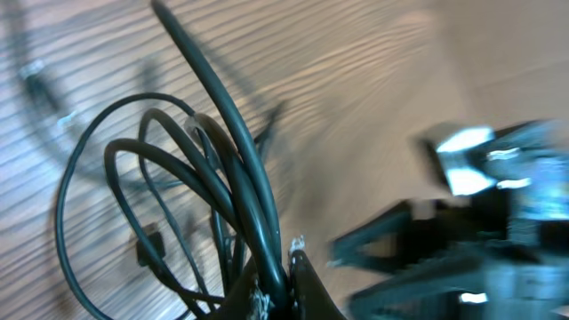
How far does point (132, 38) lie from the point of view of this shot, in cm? Point (132, 38) sits about 22.1 cm away.
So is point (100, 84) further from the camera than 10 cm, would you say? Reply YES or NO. YES
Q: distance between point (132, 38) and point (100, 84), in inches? I'd say 1.8 in.
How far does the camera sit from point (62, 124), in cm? Somewhere near 18.4 cm.
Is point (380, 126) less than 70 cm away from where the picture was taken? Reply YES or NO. YES
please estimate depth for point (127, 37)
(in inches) I'd say 8.6 in.
